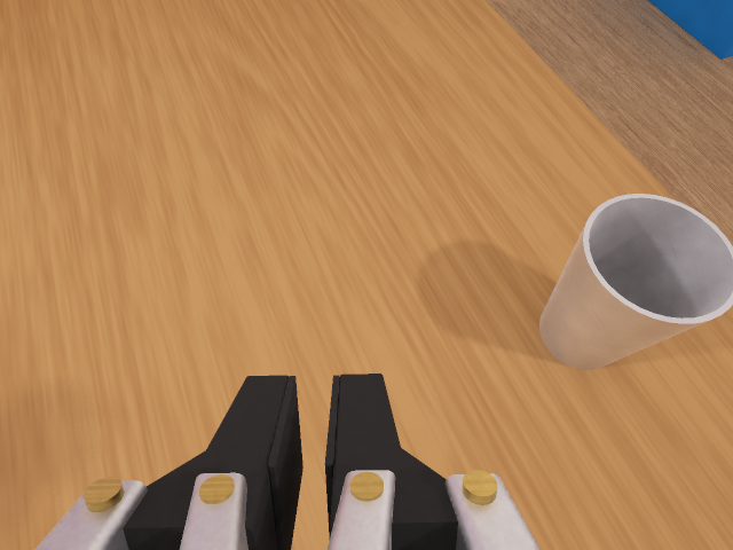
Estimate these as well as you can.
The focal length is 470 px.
Prompt: Of pixel column 241, row 288 and the cup at column 646, row 270, which lies nearer to the camera?
Response: The cup at column 646, row 270

Prompt: Looking at this photo, is pixel column 299, row 140 or pixel column 107, row 375 farther from where the picture was taken?
Response: Pixel column 299, row 140

Prompt: Which one is more in the foreground, pixel column 64, row 371 or pixel column 514, row 225?
Response: Pixel column 64, row 371

Prompt: Checking: how far is pixel column 21, row 435 from my camera right now?
Response: Roughly 30.5 centimeters

